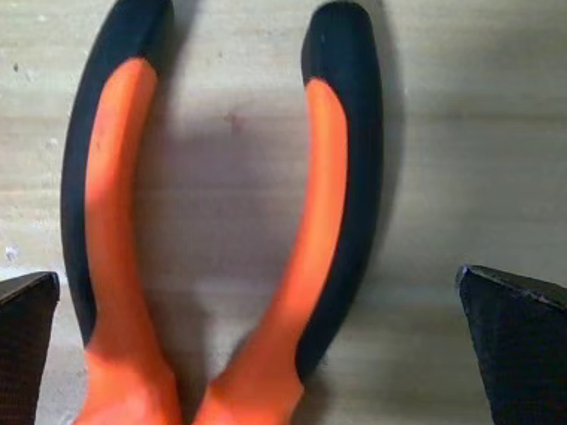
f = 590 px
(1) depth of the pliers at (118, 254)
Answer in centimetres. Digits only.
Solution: 11
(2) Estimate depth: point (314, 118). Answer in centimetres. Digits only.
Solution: 11
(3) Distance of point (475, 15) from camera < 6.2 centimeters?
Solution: no
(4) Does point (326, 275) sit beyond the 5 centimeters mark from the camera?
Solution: yes
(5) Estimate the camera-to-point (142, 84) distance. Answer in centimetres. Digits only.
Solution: 11
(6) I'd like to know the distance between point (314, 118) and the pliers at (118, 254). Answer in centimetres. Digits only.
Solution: 5
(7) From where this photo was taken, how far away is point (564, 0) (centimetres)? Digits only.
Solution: 12
